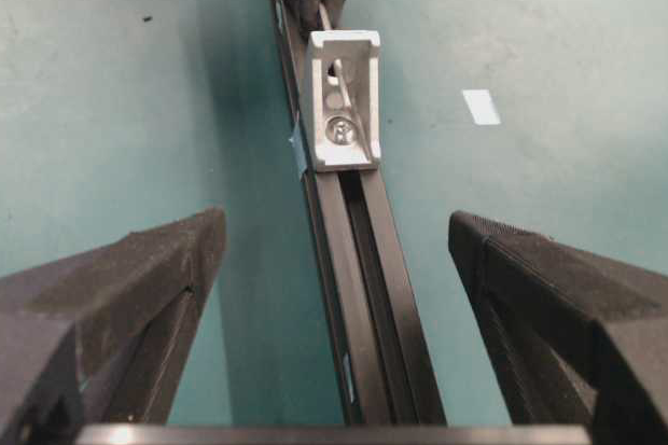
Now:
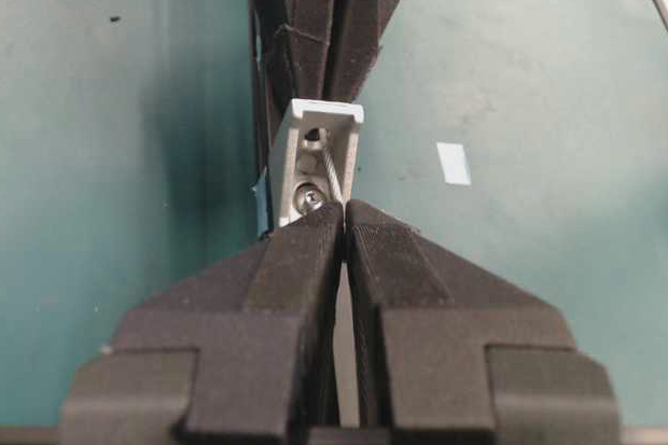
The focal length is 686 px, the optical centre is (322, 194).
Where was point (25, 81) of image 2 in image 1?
[73, 80]
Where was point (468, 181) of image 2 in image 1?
[497, 121]
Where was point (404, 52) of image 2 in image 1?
[420, 15]
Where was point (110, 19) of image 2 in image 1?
[143, 20]
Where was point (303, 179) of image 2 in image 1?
[333, 114]
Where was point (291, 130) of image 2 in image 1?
[314, 61]
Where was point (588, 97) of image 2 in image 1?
[608, 34]
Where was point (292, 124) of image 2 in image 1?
[314, 55]
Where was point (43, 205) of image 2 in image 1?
[101, 182]
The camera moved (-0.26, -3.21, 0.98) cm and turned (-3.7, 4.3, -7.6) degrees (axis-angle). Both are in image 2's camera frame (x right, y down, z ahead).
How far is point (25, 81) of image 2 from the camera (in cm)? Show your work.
Match in image 1: (73, 80)
Lens distortion: small
Without the rotation = (73, 80) rotated by (3.7, -4.3, 7.6) degrees = (30, -7)
Parallax in y = -7 - 81 = -88 px
Pixels from centre = -7 - 194 = -201 px
Depth = (focal length × move down - pixels from centre × move ahead) / parallax = (686 × (-3.21) - (-201) × 0.98) / (-88) = (-2202.06 - (-196.98)) / (-88) = -2005.08 / (-88) = 22.8 cm
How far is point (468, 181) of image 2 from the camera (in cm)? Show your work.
Match in image 1: (497, 121)
Lens distortion: small
Without the rotation = (497, 121) rotated by (3.7, -4.3, 7.6) degrees = (455, 98)
Parallax in y = 98 - 181 = -83 px
Pixels from centre = 98 - 194 = -96 px
Depth = (focal length × move down - pixels from centre × move ahead) / parallax = (686 × (-3.21) - (-96) × 0.98) / (-83) = (-2202.06 - (-94.08)) / (-83) = -2107.98 / (-83) = 25.4 cm
